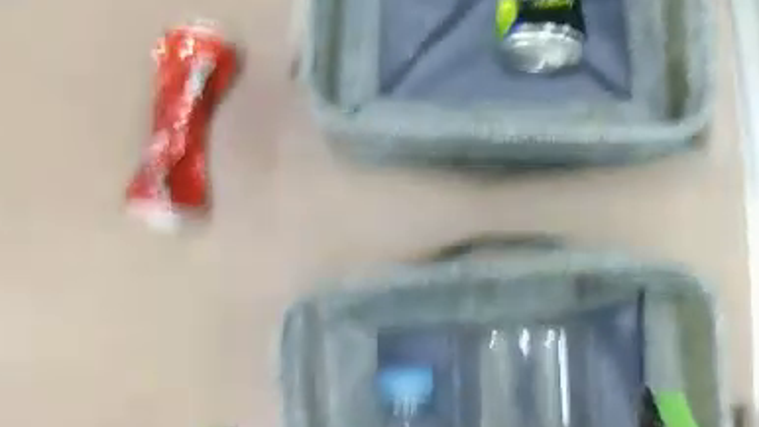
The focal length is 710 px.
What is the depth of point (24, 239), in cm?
45.8
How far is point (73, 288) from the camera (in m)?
0.45
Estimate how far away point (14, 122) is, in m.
0.47
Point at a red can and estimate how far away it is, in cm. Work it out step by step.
Location: (197, 58)
Endpoints: (163, 227), (202, 22)
Apparent span = √((202 - 163)² + (227 - 22)²) = 209 px
Actual span ≈ 12.8 cm
Distance = focal length · actual span / apparent span = 710 · 12.8 / 209 = 43.5 cm
